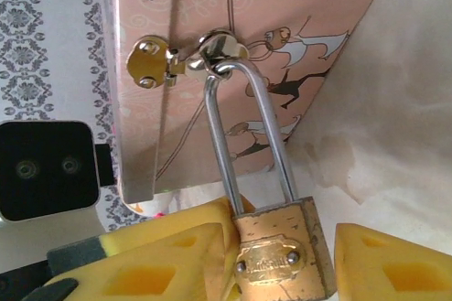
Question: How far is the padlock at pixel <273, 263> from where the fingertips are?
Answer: The separation between the fingertips and the padlock at pixel <273, 263> measures 0.7 cm.

